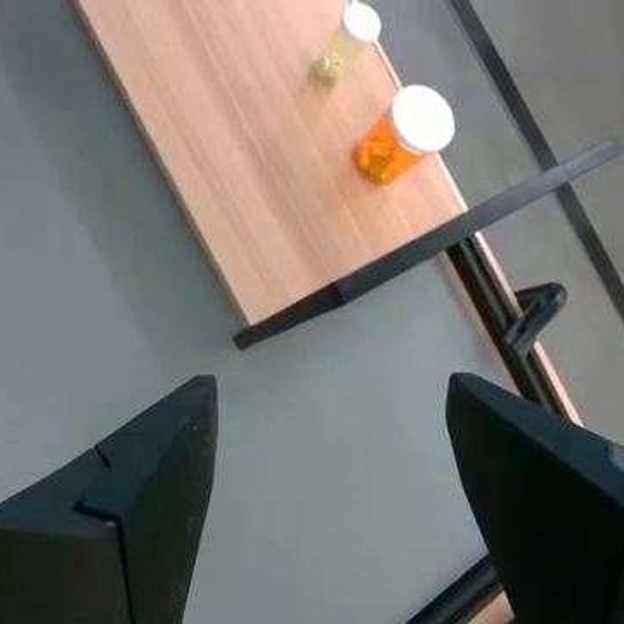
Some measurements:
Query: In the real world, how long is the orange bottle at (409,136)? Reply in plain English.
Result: 73 mm.
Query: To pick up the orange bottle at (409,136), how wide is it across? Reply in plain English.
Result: My estimate is 39 mm.
